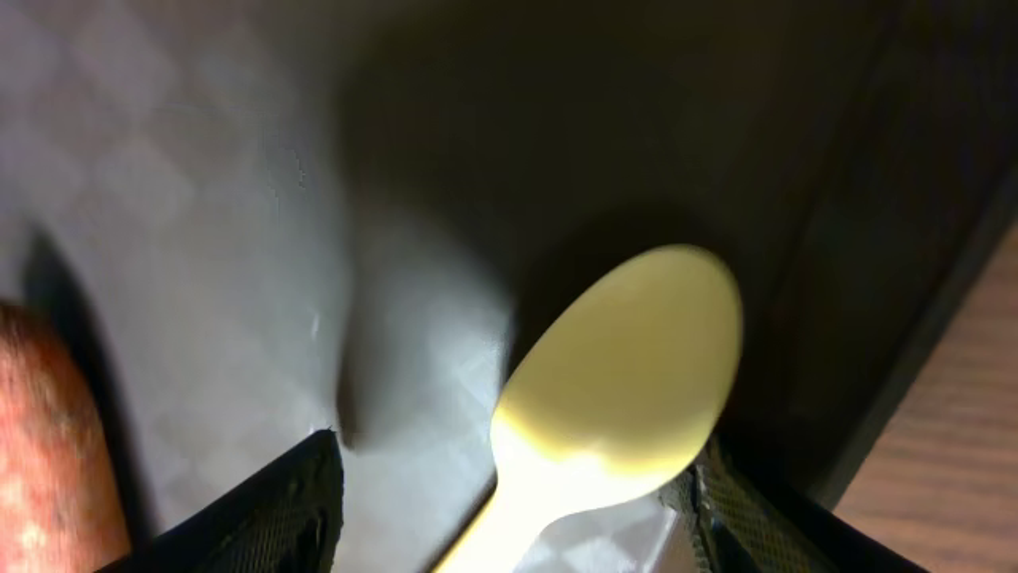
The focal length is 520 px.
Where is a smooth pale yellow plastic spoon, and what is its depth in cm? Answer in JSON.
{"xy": [621, 382], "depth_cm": 7.6}
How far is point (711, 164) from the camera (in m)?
0.07
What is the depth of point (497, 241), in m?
0.08
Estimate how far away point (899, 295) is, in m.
0.08
